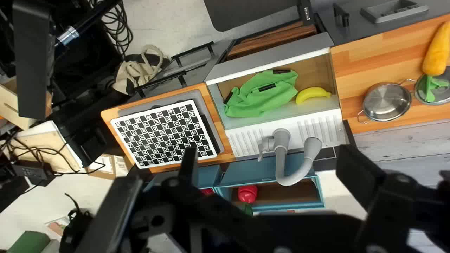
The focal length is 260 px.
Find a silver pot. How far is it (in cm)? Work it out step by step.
Pixel: (386, 104)
Edges: (384, 82), (388, 120)
Apparent size = sqrt((388 - 384)^2 + (120 - 82)^2) = 38 px
Physical size ≈ 9.5 cm
Distance from the camera = focal length * physical size / apparent size = 260 * 9.5 / 38 = 65.0 cm
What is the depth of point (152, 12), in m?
1.24
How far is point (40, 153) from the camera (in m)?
1.17
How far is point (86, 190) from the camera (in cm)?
238.2
